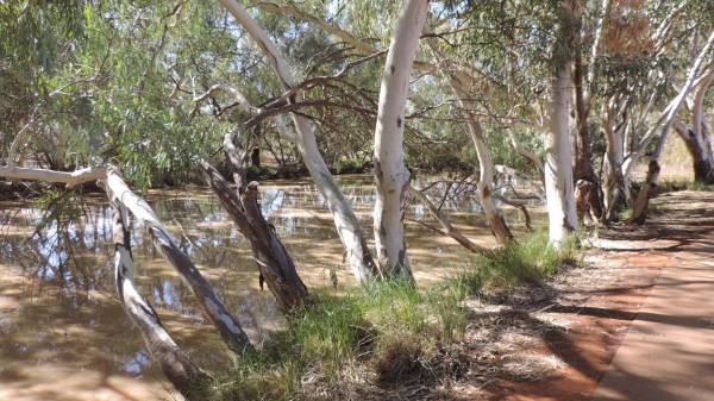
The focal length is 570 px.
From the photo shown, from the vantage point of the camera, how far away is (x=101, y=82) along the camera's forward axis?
7074mm

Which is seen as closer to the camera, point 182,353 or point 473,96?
point 182,353

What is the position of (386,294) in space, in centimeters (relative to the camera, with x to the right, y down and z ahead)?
(21, 68, 414)

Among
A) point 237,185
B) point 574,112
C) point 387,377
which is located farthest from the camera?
point 574,112

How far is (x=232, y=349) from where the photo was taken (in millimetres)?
4023

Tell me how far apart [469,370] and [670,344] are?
137 cm

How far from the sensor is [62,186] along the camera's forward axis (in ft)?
26.6

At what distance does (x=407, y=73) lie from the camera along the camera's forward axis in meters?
4.78

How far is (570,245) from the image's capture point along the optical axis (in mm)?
6473

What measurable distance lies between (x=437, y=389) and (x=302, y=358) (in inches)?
31.9

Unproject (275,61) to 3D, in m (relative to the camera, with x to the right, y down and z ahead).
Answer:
(-0.85, -1.45, 5.91)

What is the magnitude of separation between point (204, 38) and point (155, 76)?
219 cm

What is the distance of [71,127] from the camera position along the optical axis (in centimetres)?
669

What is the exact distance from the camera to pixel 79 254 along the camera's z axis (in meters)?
10.1

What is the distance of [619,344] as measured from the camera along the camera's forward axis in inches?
145

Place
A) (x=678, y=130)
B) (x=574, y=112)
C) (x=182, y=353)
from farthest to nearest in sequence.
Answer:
(x=678, y=130), (x=574, y=112), (x=182, y=353)

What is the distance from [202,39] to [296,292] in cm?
653

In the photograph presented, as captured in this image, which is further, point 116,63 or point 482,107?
point 482,107

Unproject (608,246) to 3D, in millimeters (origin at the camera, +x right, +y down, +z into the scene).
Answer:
(3248, 599, 7348)

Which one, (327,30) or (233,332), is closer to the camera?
(233,332)

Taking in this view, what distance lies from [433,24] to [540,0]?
5.77 feet

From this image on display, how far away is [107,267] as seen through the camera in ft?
29.7

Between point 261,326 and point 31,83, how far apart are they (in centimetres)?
351
